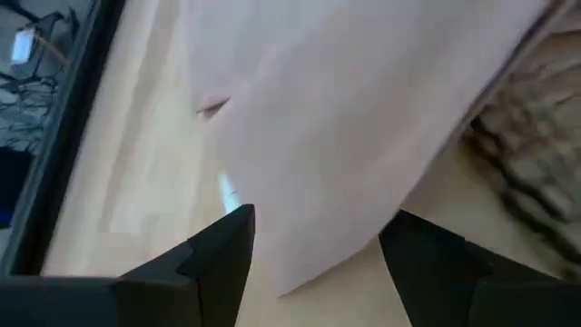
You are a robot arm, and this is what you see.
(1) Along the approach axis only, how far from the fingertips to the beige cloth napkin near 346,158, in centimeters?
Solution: About 2.9 centimeters.
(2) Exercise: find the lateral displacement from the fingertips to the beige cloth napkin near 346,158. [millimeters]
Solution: From here, 14 millimeters right.
